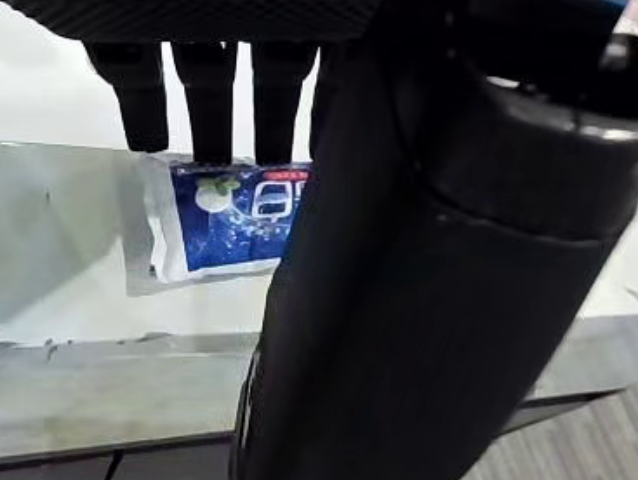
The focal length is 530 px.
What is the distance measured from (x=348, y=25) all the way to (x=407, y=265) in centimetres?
3.4

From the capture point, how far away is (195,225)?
17.2 centimetres

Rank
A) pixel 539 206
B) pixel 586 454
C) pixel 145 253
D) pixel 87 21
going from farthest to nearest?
pixel 586 454
pixel 145 253
pixel 87 21
pixel 539 206

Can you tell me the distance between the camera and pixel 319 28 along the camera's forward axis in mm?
69

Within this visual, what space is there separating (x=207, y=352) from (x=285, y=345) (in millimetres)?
138

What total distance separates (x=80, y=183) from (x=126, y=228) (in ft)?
0.081

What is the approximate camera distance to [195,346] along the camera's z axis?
0.623 ft

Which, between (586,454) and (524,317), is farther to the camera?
(586,454)

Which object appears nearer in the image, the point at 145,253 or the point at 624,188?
the point at 624,188

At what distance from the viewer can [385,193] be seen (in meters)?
0.050

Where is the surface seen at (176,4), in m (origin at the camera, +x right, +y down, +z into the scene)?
(-0.017, -0.029, 0.062)

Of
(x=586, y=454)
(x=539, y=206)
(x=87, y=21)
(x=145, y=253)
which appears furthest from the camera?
(x=586, y=454)

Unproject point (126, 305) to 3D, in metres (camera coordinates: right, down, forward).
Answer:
(-0.066, 0.022, 0.180)

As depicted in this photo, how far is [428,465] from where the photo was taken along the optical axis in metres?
0.071

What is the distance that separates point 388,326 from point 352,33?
4.0cm

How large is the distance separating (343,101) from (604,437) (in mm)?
1313

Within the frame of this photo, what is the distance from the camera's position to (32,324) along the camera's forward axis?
6.59 inches

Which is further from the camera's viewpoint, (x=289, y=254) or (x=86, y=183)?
(x=86, y=183)

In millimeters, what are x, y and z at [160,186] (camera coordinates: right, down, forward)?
(-61, -21, 202)

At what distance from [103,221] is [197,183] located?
50 millimetres

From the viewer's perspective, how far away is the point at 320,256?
59mm

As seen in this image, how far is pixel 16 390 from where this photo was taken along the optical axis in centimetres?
19.0

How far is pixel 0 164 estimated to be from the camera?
184 millimetres
